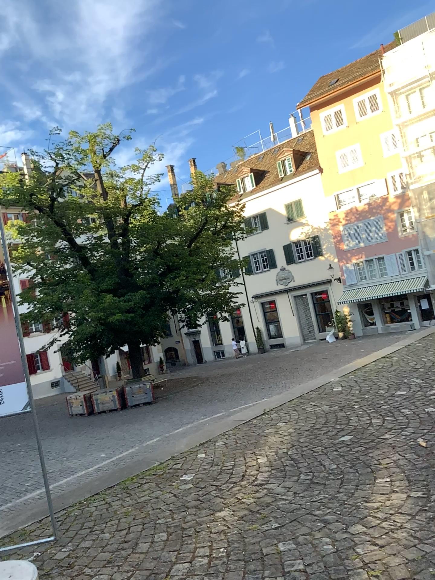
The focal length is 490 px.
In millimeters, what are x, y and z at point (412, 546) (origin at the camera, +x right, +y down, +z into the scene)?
(948, 1268, 2346)

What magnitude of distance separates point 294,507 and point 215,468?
3.51ft

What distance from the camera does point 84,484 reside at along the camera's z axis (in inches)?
145

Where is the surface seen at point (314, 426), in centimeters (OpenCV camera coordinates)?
(91, 131, 447)

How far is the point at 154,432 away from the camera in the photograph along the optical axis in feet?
16.3

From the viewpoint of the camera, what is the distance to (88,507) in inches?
138

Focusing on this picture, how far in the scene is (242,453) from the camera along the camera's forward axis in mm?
4129

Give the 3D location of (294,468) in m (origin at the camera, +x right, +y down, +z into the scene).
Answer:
(0.57, 1.36, 3.56)

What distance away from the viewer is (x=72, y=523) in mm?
3314

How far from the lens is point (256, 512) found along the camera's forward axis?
297 centimetres

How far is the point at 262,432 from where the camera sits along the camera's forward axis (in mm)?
4574

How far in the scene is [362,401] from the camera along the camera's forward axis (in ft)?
16.2

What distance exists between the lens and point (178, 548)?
2.69 metres

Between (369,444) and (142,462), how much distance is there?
193 centimetres
